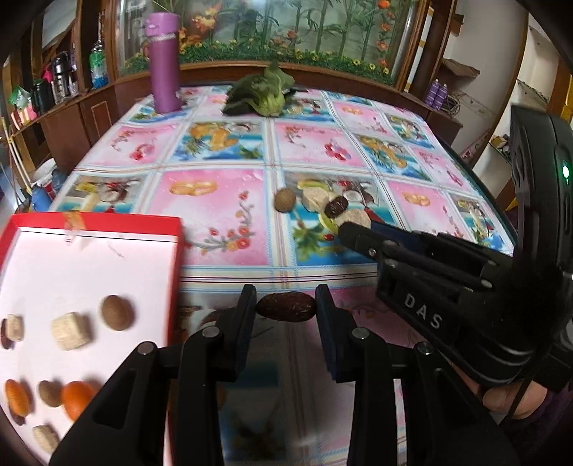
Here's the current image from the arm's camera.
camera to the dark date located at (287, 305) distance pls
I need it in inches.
4.3 inches
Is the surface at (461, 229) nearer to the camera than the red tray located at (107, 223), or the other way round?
The red tray located at (107, 223)
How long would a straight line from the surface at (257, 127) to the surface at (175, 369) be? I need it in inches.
13.6 inches
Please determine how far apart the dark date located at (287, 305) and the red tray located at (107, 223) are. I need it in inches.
6.5 inches
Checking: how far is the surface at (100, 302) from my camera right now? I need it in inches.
4.8 inches
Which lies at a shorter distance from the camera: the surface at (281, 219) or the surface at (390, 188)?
The surface at (281, 219)
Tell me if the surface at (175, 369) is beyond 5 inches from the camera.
No
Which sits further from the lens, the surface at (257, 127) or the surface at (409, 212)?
The surface at (257, 127)
